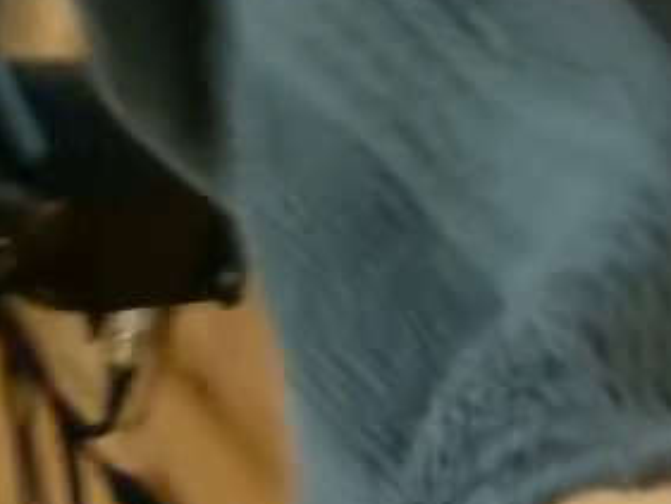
* **the point at (471, 103) depth:** 13 centimetres
* **lens-to-point at (383, 261) distance:** 12 centimetres
* **true distance the point at (17, 27) to the point at (345, 139):** 55 centimetres
* **depth of the point at (366, 273):** 12 centimetres
* **depth at the point at (345, 139):** 13 centimetres
* **camera depth of the point at (17, 27):** 65 centimetres
* **measured depth of the point at (373, 149):** 13 centimetres
